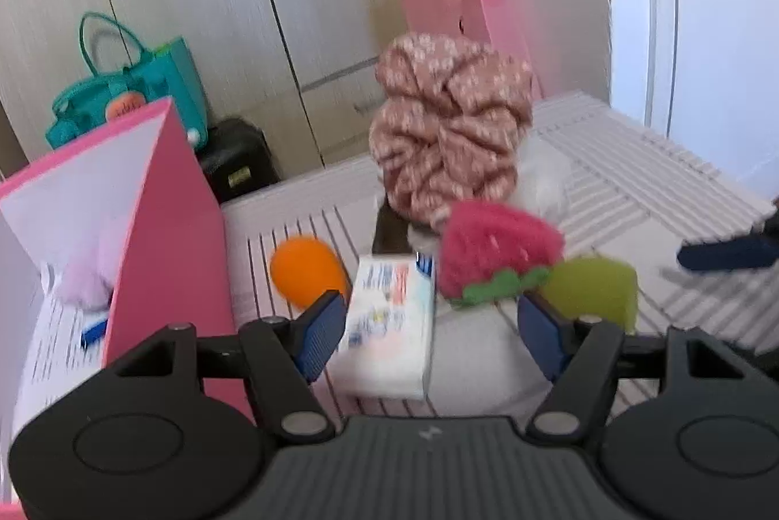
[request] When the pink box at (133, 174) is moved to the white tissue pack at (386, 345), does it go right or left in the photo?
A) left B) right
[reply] B
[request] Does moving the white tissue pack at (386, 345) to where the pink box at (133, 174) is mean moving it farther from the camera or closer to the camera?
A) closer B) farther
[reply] B
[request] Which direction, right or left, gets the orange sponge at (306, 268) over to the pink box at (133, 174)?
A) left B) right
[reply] A
